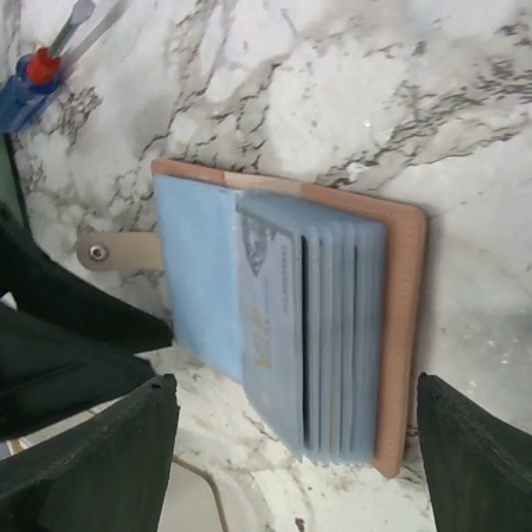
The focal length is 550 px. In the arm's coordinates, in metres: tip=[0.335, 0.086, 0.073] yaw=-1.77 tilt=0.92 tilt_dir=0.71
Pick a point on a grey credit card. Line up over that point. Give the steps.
Grey credit card: at (271, 257)
Going straight down, the gripper lands at: (410, 335)
Offset right in the picture ~ -0.045 m
Offset up in the picture ~ 0.022 m
Picture right, in the arm's axes = (cos(yaw), sin(yaw)) = (cos(-1.77), sin(-1.77)) = (-0.198, -0.980)
Picture up, in the arm's axes = (-sin(yaw), cos(yaw)) = (0.980, -0.198)
Move = offset right * picture right + offset up * picture up = -0.045 * (-0.198, -0.980) + 0.022 * (0.980, -0.198) = (0.030, 0.040) m
New position = tip + move = (0.335, 0.086) + (0.030, 0.040) = (0.365, 0.126) m
Length of the move = sqrt(0.030**2 + 0.040**2) = 0.050 m
Lined up to begin with (within 0.02 m)? 0.050 >= 0.02, so no
